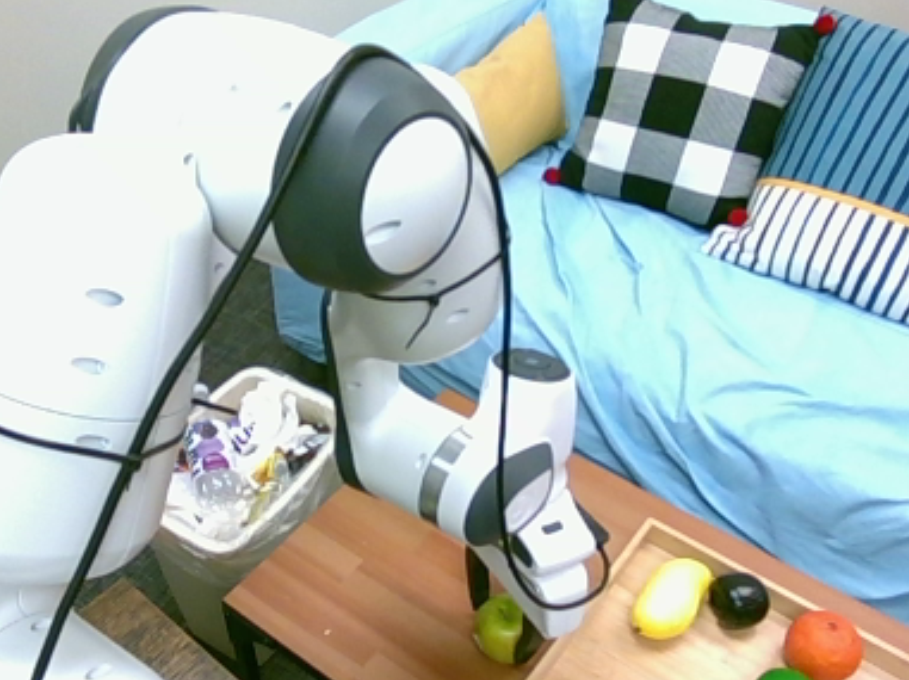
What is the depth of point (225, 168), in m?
0.426
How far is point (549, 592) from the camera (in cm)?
84.3
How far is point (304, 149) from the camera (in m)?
0.395
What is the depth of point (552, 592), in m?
0.844
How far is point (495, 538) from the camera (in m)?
0.765
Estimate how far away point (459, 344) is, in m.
0.599
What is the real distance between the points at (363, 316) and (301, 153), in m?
0.223
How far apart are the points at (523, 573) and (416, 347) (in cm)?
36.2
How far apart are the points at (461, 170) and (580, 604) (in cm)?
54.5
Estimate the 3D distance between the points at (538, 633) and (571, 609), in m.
0.084
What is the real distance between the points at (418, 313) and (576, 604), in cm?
39.9
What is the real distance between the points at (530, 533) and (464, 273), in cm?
35.4
